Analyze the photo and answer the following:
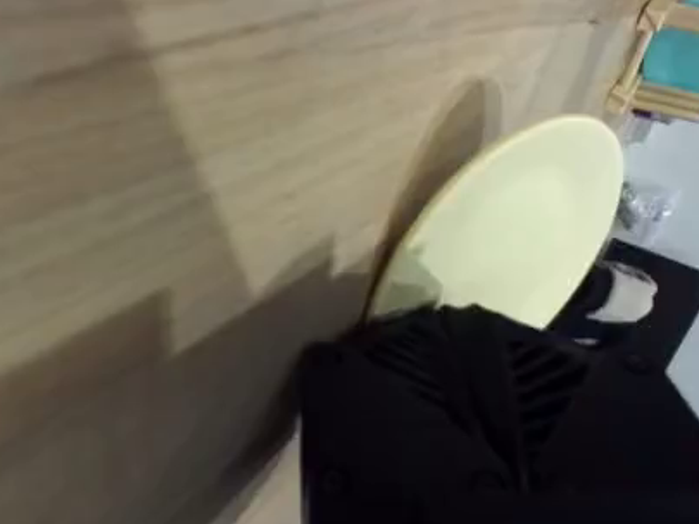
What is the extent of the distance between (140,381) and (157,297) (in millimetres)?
15

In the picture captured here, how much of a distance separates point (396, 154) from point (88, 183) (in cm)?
10.1

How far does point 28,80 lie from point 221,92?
3.2 cm

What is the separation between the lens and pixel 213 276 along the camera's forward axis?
0.344 ft

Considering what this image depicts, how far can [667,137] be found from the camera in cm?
250.2

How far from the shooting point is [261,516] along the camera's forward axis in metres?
0.179

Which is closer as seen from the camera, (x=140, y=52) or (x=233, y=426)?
(x=140, y=52)

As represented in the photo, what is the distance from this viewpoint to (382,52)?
0.425 ft

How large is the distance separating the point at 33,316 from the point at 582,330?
1.888m

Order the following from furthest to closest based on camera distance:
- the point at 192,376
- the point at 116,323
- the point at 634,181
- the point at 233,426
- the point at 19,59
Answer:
1. the point at 634,181
2. the point at 233,426
3. the point at 192,376
4. the point at 116,323
5. the point at 19,59

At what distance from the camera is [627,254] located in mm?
2621

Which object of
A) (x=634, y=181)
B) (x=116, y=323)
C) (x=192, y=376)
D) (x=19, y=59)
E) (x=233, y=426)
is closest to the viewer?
(x=19, y=59)

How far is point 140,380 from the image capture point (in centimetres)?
9.7

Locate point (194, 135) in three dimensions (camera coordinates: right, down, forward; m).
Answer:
(-0.022, -0.018, 0.086)

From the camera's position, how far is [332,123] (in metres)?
0.122

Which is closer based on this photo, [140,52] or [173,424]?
[140,52]

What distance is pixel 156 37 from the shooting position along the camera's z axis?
0.073 m

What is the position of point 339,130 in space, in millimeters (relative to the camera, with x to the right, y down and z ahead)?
(-2, -26, 126)

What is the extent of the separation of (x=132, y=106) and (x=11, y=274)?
2.4cm

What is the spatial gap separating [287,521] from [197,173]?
151mm

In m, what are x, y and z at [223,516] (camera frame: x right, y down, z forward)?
(-0.031, 0.063, 0.152)

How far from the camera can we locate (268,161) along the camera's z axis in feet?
0.348
